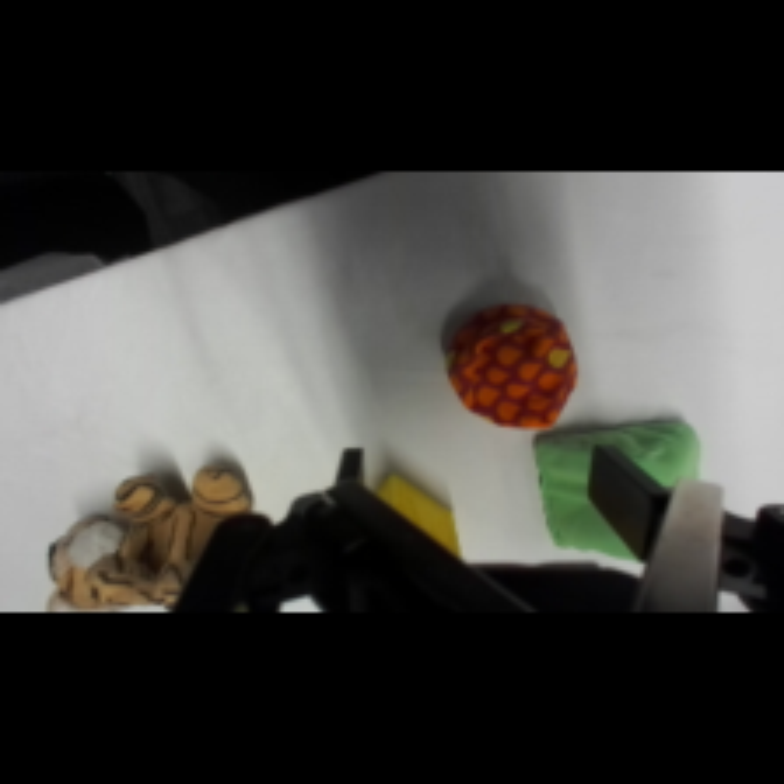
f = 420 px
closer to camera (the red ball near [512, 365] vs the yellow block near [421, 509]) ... red ball
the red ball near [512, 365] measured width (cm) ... 6.9
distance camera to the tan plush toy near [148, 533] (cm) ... 27.8
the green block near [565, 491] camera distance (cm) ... 27.7
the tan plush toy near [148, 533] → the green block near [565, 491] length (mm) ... 275
